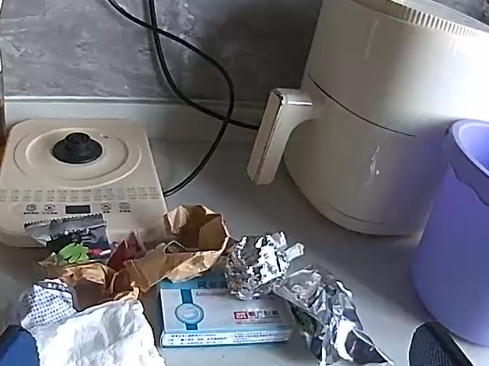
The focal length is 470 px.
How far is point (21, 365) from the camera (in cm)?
10.1
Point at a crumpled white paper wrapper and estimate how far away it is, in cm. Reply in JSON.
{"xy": [95, 364], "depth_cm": 29.1}
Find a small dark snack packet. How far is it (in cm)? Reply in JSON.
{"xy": [69, 238], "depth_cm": 33.9}
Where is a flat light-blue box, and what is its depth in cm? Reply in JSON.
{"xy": [222, 319], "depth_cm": 35.9}
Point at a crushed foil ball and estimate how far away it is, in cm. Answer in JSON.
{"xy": [261, 264], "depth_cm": 36.2}
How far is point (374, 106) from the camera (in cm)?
43.7
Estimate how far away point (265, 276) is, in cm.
36.3
